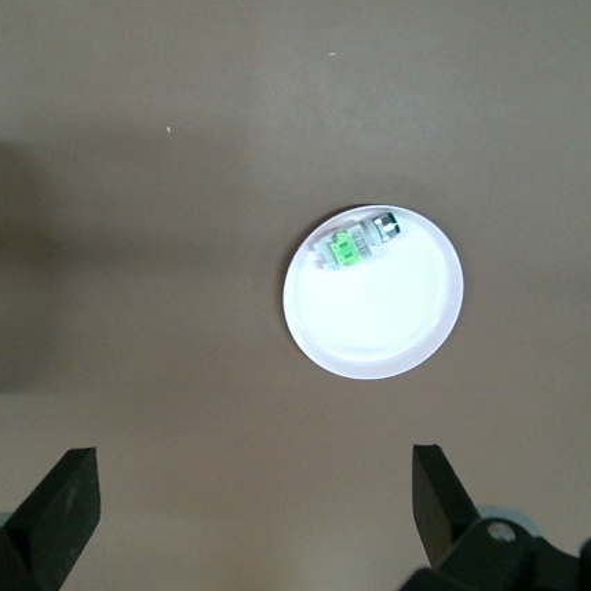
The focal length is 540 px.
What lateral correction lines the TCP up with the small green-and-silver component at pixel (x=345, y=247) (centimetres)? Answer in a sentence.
In the left-right direction, the small green-and-silver component at pixel (x=345, y=247) is displaced from the claw by 6.6 centimetres right.
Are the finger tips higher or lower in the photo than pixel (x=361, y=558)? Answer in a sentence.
The finger tips are higher in the photo.
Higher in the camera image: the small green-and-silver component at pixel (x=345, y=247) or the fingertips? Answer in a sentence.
In the camera image, the small green-and-silver component at pixel (x=345, y=247) appears higher than the fingertips.
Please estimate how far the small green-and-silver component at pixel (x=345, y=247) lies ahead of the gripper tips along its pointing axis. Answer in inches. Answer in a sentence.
The axial distance from the jaws to the small green-and-silver component at pixel (x=345, y=247) is 13.9 inches.
